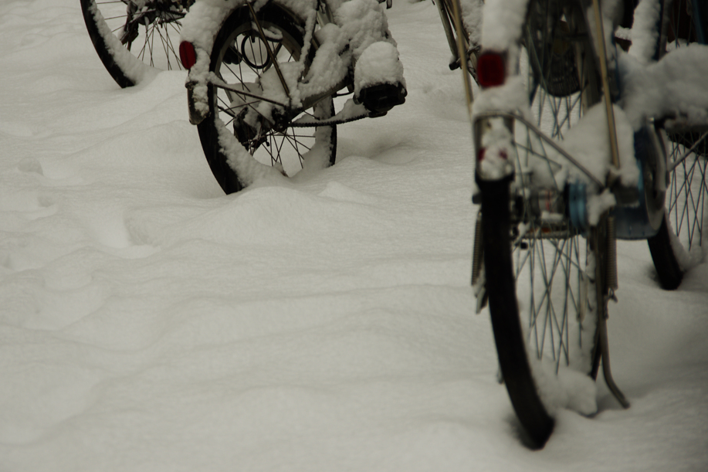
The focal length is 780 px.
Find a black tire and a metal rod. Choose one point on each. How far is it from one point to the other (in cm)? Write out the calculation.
Black tire: at (530, 239), depth ≈ 104.7 cm
Metal rod: at (548, 143), depth ≈ 98.6 cm
Offset in the image plane ≈ 12.3 cm
Depth offset = 104.7 − 98.6 = 6.1 cm
Distance = √(offset in the image plane² + depth offset²) = √(12.3² + 6.1²) = 13.7 cm
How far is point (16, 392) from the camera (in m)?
1.21
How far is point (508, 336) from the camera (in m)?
0.93
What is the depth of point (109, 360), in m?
1.29
